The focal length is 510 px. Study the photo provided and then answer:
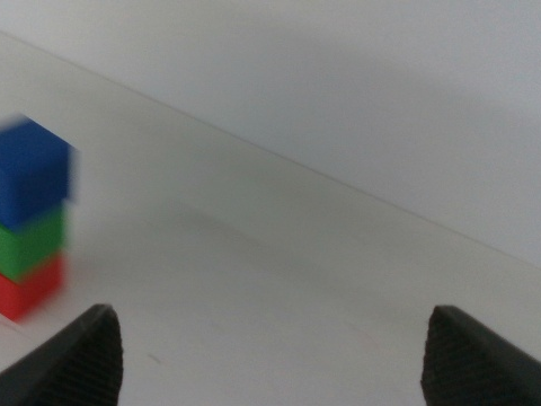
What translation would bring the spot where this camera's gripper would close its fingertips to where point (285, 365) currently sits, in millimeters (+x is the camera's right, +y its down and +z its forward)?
(11, 107, 315)

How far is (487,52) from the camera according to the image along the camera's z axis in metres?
0.527

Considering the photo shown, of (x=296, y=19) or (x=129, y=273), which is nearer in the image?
(x=129, y=273)

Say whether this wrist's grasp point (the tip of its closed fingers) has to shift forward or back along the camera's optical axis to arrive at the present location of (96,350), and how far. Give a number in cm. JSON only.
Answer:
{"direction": "back", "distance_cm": 2.1}

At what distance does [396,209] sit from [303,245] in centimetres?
16.1

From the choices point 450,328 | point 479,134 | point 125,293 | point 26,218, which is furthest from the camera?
point 479,134

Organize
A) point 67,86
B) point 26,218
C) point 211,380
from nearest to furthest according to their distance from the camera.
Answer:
point 26,218 → point 211,380 → point 67,86

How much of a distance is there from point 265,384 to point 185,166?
0.287 metres

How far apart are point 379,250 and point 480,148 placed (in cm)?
16.0

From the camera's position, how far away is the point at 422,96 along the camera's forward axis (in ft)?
1.881

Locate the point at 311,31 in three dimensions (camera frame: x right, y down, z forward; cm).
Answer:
(4.6, -19.3, 57.7)

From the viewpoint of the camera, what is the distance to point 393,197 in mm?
655

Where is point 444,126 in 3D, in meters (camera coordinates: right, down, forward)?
(0.195, -0.085, 0.583)

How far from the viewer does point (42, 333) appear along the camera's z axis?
40.1 cm

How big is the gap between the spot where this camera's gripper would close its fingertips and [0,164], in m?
0.276

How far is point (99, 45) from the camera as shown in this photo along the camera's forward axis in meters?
0.691

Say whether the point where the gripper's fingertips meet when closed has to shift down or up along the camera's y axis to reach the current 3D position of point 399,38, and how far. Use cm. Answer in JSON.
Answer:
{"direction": "up", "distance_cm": 20.5}

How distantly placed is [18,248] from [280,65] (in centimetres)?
37.4

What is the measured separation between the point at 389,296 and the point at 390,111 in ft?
0.696

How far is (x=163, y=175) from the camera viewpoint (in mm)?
583

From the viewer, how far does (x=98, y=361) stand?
0.099 meters

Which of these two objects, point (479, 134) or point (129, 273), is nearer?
point (129, 273)

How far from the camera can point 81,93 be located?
0.658 m

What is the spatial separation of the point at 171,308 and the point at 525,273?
42.4 cm

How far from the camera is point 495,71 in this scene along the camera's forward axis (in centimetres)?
53.4

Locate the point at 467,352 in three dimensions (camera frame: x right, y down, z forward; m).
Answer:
(0.038, 0.029, 0.101)

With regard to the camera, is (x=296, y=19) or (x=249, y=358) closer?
(x=249, y=358)
